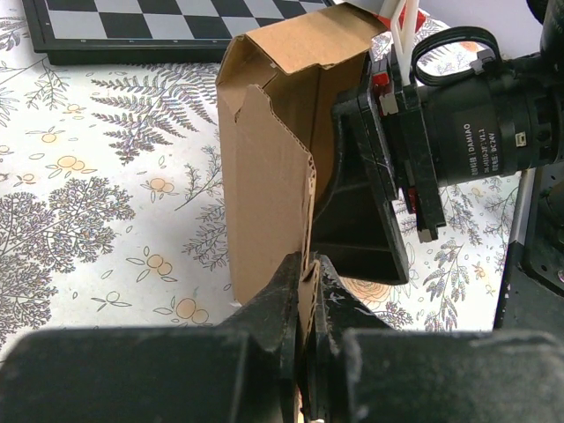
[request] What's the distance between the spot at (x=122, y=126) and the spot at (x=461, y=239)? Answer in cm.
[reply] Around 30 cm.
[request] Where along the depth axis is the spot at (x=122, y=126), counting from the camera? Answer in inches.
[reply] Looks like 12 in.
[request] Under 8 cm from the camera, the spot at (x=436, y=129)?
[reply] no
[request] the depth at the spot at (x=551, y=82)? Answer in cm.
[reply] I'd estimate 16 cm.
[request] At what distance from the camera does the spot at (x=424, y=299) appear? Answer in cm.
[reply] 28 cm or so.
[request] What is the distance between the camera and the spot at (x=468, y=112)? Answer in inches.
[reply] 7 in.
